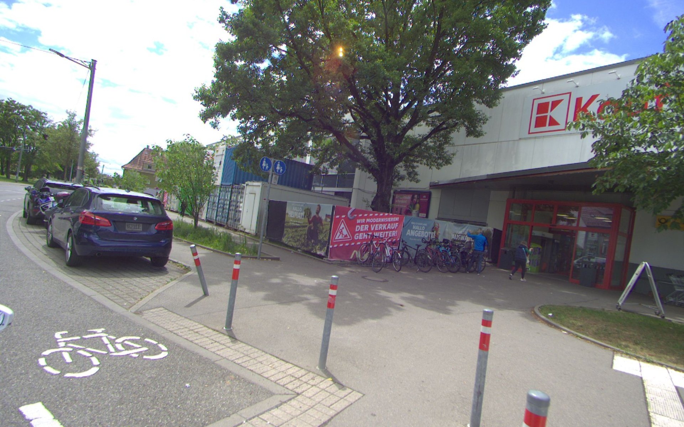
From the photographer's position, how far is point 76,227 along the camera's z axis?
6.37 metres

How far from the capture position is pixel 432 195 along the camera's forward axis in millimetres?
25186

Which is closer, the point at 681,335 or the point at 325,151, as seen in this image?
the point at 681,335

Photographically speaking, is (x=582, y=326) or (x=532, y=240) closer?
(x=582, y=326)

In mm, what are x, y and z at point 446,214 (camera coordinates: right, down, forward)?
(7097, -594, 24127)

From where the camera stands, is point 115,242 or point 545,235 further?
point 545,235

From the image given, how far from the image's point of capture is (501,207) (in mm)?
20981

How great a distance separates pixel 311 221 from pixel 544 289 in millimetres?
8845

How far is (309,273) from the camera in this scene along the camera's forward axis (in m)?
9.42

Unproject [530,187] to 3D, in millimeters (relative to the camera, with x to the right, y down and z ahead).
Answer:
(9840, -1808, 18449)

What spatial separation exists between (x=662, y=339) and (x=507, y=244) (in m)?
14.6

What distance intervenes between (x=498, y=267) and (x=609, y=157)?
12.7m

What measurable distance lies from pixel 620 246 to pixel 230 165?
73.3ft

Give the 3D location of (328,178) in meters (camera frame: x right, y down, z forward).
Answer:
(-1.27, -3.81, 30.95)

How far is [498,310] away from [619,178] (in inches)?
153

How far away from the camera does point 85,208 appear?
262 inches

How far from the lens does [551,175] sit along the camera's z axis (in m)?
15.1

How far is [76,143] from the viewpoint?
22671 mm

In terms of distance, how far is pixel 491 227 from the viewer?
18580 millimetres

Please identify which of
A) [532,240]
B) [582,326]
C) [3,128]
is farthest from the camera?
[3,128]

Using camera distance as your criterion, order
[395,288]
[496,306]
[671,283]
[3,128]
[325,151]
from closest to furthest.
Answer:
[496,306]
[395,288]
[671,283]
[325,151]
[3,128]

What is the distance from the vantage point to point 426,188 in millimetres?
25681

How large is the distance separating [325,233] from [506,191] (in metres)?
13.1
